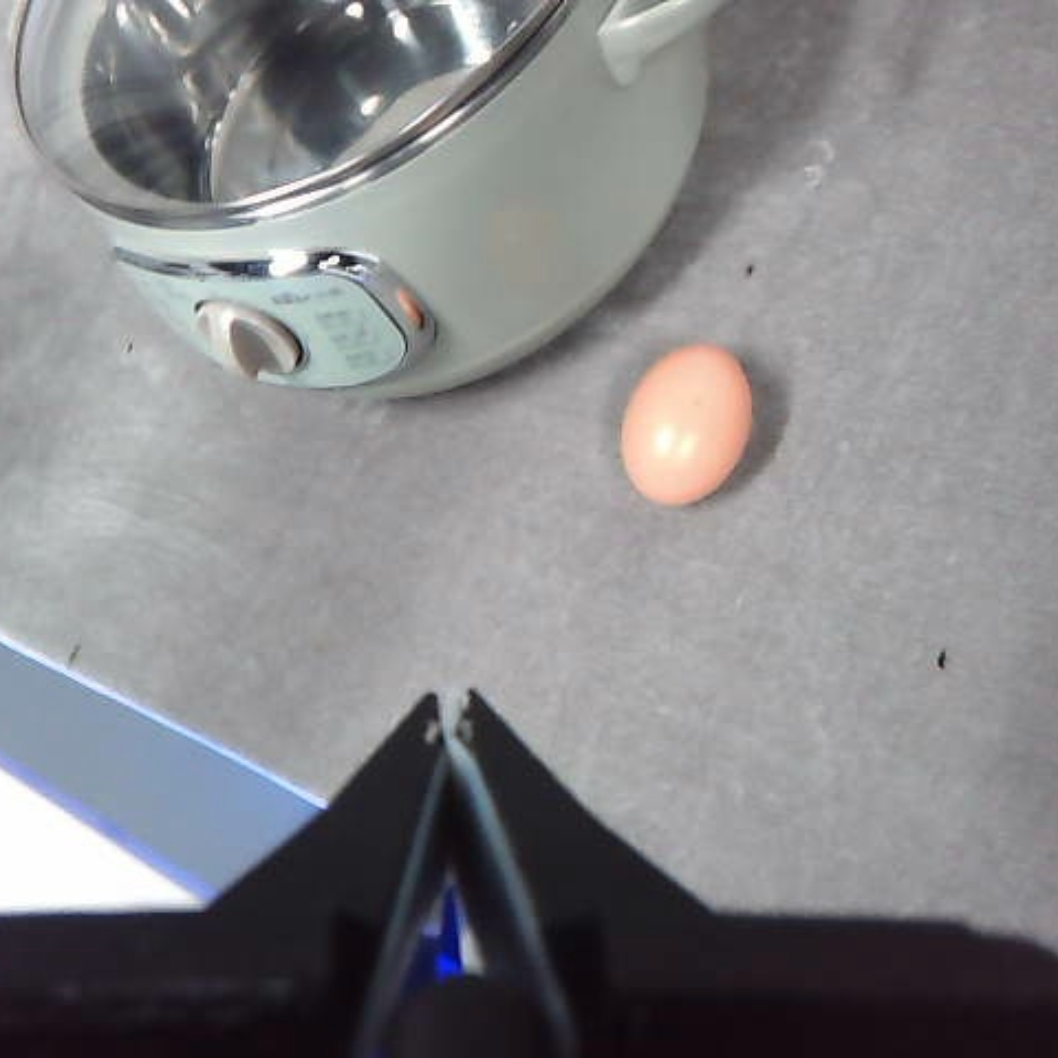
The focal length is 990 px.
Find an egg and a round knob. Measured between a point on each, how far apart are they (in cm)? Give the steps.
Egg: at (686, 424), depth ≈ 33.6 cm
Round knob: at (250, 342), depth ≈ 35.3 cm
Offset across the image ≈ 15.4 cm
Depth offset = 35.3 − 33.6 = 1.7 cm
Total distance = √(offset across the image² + depth offset²) = √(15.4² + 1.7²) = 15.5 cm
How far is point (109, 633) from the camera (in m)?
0.44
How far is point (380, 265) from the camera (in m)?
0.32
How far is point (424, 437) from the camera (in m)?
0.42
